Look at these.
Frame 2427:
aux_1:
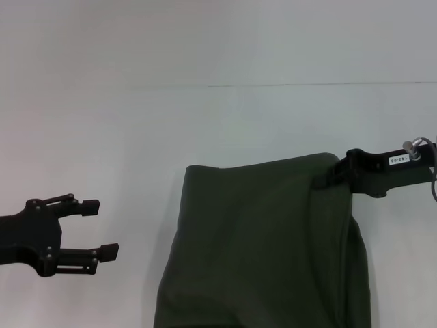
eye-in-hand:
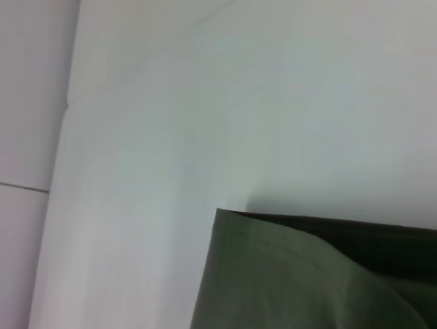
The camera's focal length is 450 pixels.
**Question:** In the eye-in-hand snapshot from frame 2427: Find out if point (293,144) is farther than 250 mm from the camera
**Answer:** Yes.

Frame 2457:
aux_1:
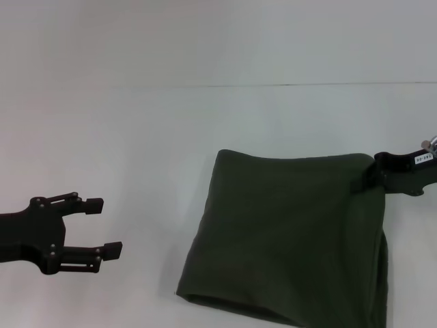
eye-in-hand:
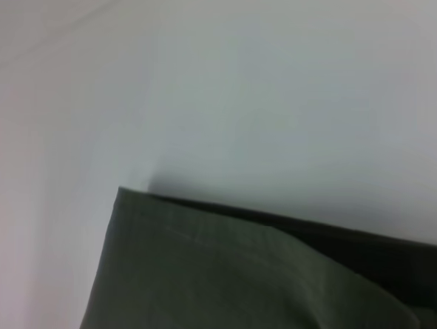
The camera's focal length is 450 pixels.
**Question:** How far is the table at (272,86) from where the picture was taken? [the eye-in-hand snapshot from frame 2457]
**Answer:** 292 mm.

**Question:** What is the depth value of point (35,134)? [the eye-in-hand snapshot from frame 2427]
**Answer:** 833 mm.

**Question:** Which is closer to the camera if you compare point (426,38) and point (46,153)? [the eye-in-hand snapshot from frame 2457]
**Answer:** Point (426,38).

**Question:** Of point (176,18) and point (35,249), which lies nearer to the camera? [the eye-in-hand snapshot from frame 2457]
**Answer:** Point (176,18).

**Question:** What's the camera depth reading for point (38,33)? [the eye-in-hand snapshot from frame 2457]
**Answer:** 512 mm.

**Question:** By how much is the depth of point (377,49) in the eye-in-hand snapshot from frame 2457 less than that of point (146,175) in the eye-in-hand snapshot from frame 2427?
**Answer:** 277 mm.

